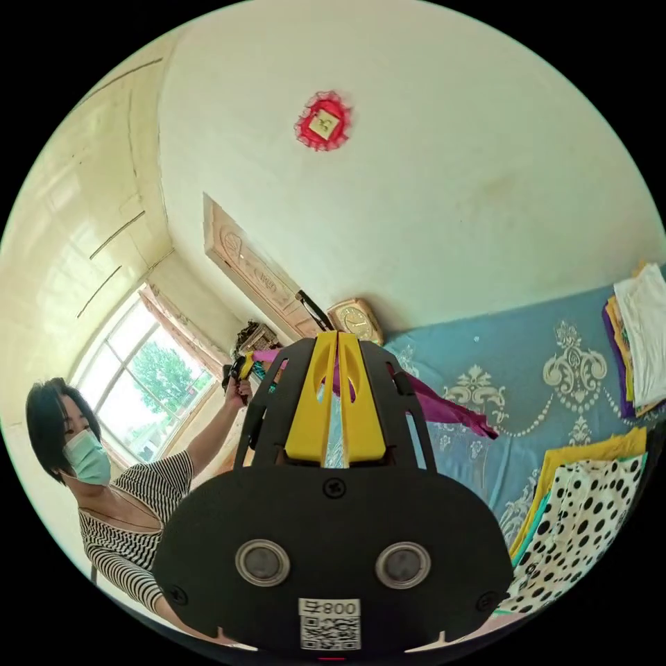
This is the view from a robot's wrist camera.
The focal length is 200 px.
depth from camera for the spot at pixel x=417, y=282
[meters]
About 0.940 m.
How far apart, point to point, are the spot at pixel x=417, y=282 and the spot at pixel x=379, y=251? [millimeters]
roughly 252 mm
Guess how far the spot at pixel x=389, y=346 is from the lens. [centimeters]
Looks like 122.6 cm.
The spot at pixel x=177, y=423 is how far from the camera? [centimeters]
Roughly 259.6 cm from the viewpoint.
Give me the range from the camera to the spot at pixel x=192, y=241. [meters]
2.029 m from the camera.
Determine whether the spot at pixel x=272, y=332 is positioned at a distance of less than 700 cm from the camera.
Yes
